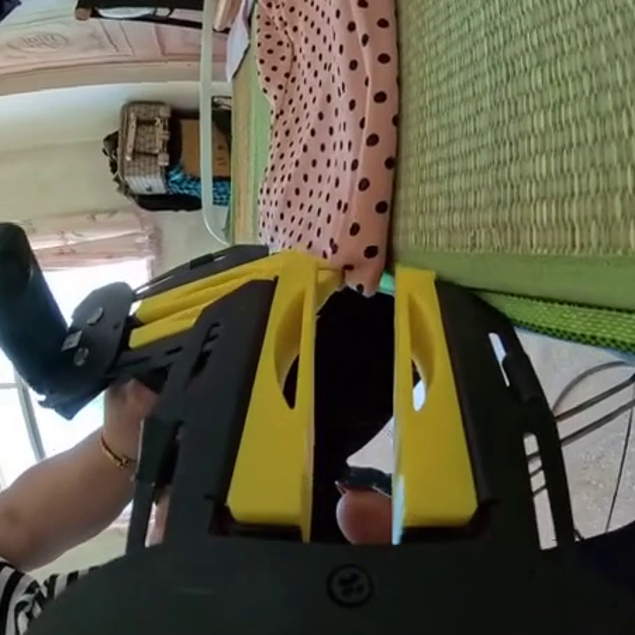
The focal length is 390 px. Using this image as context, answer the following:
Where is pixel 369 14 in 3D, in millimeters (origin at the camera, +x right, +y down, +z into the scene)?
(29, -186, 197)

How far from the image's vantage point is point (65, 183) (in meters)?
2.627

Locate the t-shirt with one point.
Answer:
[325,45]

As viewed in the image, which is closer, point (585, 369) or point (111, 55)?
point (585, 369)

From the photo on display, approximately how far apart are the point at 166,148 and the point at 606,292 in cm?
255.6

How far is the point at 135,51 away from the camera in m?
1.655

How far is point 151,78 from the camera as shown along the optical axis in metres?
1.865

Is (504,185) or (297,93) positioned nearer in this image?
(504,185)

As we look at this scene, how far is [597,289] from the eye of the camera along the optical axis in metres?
0.101

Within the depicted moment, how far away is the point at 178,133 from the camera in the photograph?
7.502 ft

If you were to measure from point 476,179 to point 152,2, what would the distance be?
1.564m

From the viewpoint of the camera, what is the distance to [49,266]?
2.670m

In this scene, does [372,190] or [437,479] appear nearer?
[437,479]

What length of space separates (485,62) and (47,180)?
3423 mm

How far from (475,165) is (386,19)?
0.431 feet

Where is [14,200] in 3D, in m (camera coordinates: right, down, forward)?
(-2.444, -0.863, 2.552)

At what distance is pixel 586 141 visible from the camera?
0.319ft

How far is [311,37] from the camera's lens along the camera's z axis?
309mm
